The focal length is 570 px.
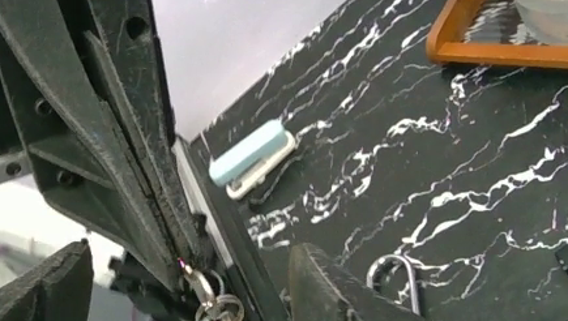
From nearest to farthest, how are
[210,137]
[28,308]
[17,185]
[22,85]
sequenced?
[28,308], [22,85], [17,185], [210,137]

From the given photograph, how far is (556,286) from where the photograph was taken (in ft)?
1.465

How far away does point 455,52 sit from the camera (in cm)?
59.7

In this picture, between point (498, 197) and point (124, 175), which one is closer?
point (124, 175)

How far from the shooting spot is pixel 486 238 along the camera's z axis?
0.499 m

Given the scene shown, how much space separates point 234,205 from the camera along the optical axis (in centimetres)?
69.9

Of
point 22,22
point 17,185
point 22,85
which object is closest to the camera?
point 22,22

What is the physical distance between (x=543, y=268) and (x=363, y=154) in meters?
0.223

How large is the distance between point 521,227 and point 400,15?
0.331 m

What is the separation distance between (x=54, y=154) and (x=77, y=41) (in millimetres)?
41

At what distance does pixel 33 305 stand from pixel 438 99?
561 millimetres

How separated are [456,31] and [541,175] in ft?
0.631

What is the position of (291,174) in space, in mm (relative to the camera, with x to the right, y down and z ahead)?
(7, 17, 674)

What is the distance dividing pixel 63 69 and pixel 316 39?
0.641 metres

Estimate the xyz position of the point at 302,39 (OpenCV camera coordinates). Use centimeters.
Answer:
(2.3, -16.7, 80.5)

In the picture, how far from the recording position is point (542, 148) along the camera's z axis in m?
0.516

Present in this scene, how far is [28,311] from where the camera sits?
0.298ft

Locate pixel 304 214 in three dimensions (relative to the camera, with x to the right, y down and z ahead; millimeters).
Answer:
(21, 60, 627)

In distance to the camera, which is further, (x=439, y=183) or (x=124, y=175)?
(x=439, y=183)

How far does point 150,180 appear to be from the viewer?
0.170m

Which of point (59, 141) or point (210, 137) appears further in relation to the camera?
point (210, 137)

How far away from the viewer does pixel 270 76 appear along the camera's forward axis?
803 mm

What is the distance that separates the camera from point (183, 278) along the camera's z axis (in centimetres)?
17.2
